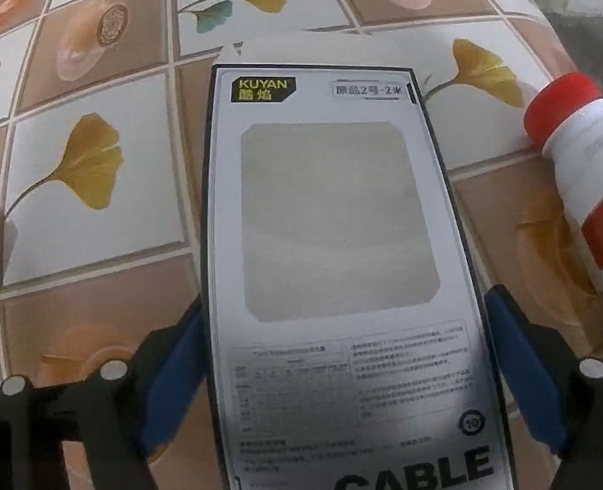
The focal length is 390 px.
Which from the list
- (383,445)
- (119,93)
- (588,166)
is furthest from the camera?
(119,93)

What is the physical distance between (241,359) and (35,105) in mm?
177

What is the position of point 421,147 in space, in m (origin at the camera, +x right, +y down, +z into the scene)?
(0.041, -0.033, 0.126)

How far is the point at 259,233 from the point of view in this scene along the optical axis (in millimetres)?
113

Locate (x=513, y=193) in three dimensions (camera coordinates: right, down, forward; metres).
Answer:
(0.090, -0.020, 0.147)

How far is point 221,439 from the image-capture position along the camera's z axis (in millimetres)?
92

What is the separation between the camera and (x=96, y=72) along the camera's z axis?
0.171 meters

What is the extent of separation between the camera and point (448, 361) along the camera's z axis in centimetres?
10.0

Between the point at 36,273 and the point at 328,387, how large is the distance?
0.127 metres

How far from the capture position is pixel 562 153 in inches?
4.92

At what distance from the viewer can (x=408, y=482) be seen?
0.284ft

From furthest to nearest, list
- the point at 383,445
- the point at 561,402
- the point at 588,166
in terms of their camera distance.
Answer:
the point at 588,166
the point at 383,445
the point at 561,402

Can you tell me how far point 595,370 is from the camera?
0.066 m

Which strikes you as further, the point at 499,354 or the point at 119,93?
the point at 119,93

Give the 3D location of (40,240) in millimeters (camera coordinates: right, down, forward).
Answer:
(-114, 2, 141)

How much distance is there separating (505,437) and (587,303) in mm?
80

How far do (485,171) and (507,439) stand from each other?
0.111 meters

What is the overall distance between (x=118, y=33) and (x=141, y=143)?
87mm

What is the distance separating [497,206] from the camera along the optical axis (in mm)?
145

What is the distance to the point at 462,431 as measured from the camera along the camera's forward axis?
92 mm

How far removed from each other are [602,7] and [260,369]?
159.9 cm

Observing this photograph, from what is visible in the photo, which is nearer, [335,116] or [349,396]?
[349,396]

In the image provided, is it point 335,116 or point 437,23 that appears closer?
point 335,116
